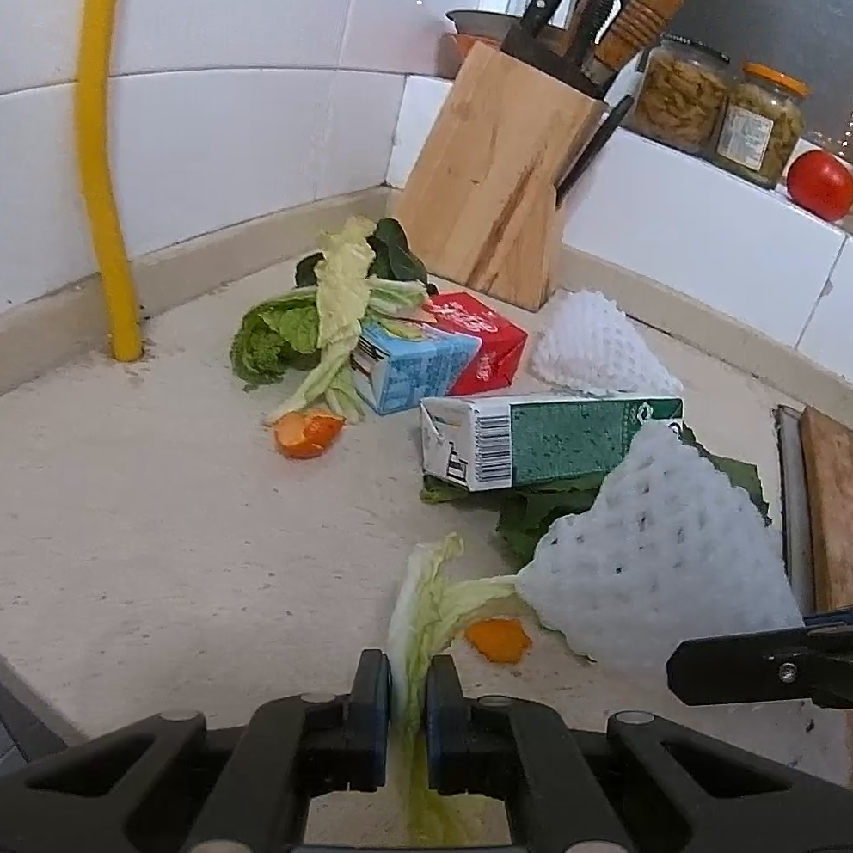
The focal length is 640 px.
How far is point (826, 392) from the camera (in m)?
0.50
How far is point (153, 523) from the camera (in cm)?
26.5
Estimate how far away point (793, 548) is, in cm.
33.8
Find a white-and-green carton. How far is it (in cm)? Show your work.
Position in the image: (480, 444)
Opposite edges: (551, 393), (554, 479)
Size in pixels = sqrt((554 - 551)^2 + (479 - 393)^2) = 86 px
Real size: about 4.0 cm
Distance from the camera = focal length * real size / size in pixels = 640 * 4.0 / 86 = 29.8 cm
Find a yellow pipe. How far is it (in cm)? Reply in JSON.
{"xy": [122, 288], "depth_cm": 32.9}
